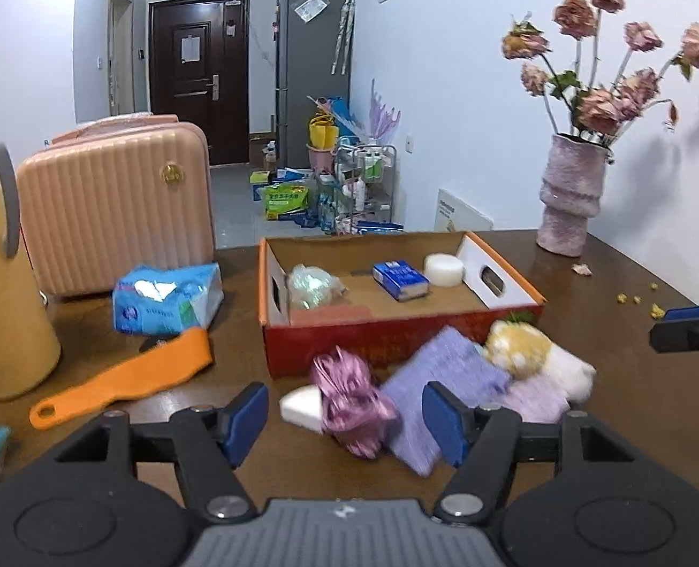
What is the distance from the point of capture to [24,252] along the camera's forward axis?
0.343 meters

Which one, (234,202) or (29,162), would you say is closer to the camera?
(29,162)

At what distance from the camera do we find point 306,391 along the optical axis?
0.374 m

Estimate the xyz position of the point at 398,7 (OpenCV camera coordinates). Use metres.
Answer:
(0.272, -1.532, 1.820)

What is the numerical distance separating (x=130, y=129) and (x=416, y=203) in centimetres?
164.3

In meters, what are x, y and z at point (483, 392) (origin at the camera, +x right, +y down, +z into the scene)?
(0.122, 0.099, 0.341)

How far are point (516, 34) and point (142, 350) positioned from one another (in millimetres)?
646

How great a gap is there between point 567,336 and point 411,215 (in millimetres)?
1616

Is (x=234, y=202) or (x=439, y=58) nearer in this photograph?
(x=439, y=58)

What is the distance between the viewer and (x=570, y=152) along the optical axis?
645 millimetres

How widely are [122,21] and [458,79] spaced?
3468 millimetres

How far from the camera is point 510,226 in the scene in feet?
4.164

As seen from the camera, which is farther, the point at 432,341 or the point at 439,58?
the point at 439,58

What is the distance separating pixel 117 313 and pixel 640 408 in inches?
26.09

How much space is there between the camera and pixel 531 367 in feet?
1.189

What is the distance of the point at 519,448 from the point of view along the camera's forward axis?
0.087 m

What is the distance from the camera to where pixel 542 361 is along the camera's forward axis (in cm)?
37.9

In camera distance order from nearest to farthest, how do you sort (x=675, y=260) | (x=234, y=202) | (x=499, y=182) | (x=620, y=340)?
(x=620, y=340)
(x=675, y=260)
(x=499, y=182)
(x=234, y=202)

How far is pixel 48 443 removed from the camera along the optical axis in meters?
0.295

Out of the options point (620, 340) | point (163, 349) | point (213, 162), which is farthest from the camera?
point (213, 162)

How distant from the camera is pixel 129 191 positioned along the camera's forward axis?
0.477 metres

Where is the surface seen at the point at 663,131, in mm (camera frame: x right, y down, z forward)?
(676, -332, 617)

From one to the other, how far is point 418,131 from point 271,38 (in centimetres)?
317.2
